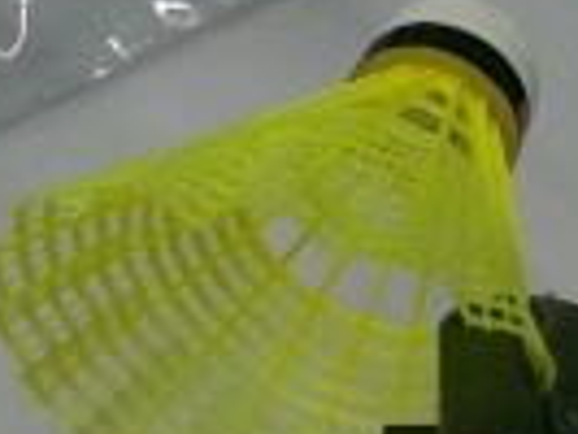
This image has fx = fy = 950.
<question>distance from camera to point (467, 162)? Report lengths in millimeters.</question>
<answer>99 mm</answer>
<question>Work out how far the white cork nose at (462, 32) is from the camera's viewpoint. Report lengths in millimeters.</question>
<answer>108 mm</answer>
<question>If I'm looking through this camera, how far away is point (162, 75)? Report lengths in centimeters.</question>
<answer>28.4 cm</answer>
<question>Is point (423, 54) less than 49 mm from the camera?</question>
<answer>no</answer>
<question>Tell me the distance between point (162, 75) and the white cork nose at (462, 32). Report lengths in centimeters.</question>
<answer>18.6 cm</answer>
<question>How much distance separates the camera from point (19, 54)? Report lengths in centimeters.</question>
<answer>29.1 cm</answer>
